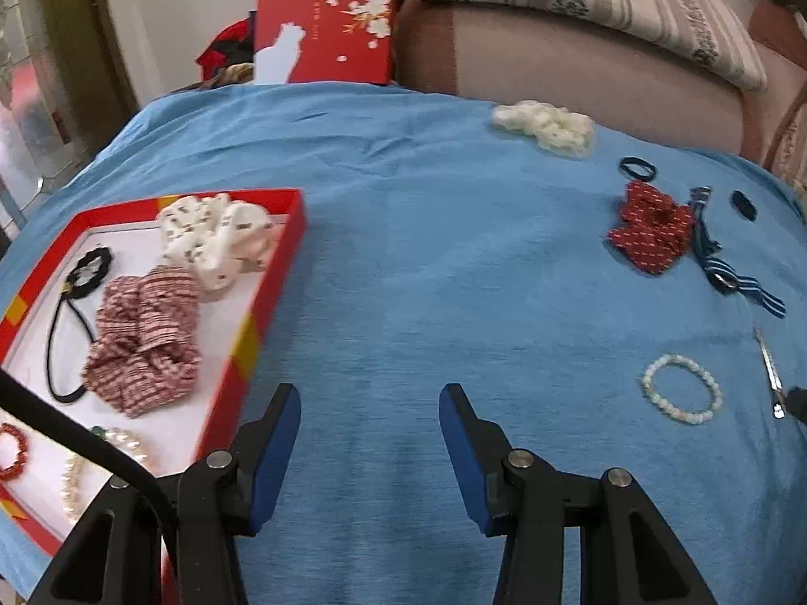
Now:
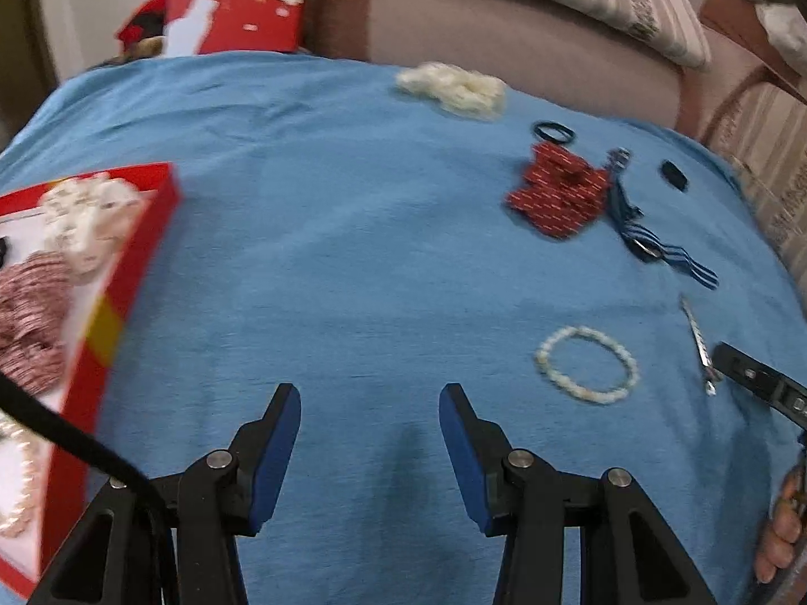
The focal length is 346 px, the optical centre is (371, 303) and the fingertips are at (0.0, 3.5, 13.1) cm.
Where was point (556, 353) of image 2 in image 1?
[657, 379]
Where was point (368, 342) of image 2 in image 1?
[505, 368]
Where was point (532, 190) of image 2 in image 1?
[629, 228]
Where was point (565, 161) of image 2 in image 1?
[655, 199]
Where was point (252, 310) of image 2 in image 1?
[397, 336]
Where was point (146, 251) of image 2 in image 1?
[281, 273]
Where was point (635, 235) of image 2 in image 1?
[715, 268]
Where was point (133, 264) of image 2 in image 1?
[272, 286]
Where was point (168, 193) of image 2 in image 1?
[298, 219]
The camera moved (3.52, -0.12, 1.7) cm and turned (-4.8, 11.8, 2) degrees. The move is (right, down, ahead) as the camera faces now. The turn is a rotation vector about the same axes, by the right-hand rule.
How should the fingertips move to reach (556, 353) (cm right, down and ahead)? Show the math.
In image 1: (657, 379)
Lens distortion: too large to triangulate
Depth by eye: about 16.1 cm
Right of the camera: about 9.7 cm
Down from the camera: about 2.7 cm
From the fingertips = (right, down, depth) - fingertips = (9.7, 2.7, 16.1) - (0.0, 3.5, 13.1) = (9.7, -0.8, 3.0) cm
Between the fingers? no
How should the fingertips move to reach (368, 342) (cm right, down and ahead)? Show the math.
In image 1: (505, 368)
Lens distortion: too large to triangulate
Depth by eye: about 15.7 cm
Right of the camera = (x - centre x) * depth / focal length = (368 - 371) * 15.7 / 346 = -0.1 cm
Down from the camera = (y - centre y) * depth / focal length = (342 - 303) * 15.7 / 346 = 1.8 cm
From the fingertips = (right, down, depth) - fingertips = (-0.1, 1.8, 15.7) - (0.0, 3.5, 13.1) = (-0.1, -1.7, 2.6) cm
Between the fingers? no
